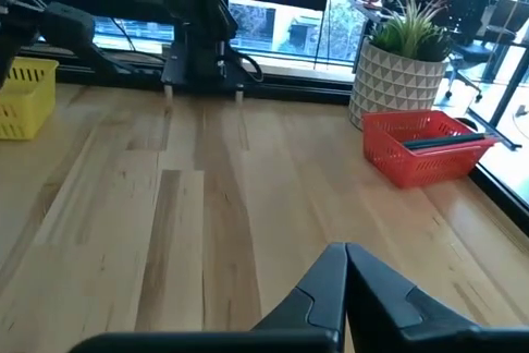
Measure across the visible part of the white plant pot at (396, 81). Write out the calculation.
Real size ≈ 12.1 cm
Edge pixels: (355, 81), (433, 102)
Size in the image = √((433 − 355)² + (102 − 81)²) = 81 px
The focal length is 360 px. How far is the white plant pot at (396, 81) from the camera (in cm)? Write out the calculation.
Distance from the camera = focal length × real size / size in the image = 360 × 12.1 / 81 = 53.8 cm
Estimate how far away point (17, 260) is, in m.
0.263
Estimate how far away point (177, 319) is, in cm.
25.0
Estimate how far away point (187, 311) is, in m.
0.257
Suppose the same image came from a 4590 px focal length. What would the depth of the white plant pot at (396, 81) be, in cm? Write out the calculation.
Distance from the camera = focal length × real size / size in the image = 4590 × 12.1 / 81 = 685.7 cm
